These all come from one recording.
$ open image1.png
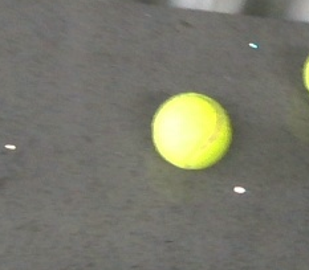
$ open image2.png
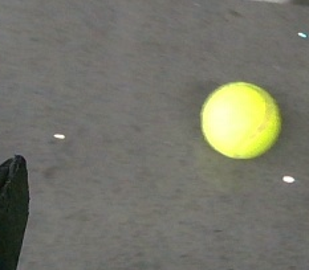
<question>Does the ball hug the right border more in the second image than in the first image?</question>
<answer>yes</answer>
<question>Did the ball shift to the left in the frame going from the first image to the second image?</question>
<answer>no</answer>
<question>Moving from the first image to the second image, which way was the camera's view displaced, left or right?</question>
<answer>left</answer>
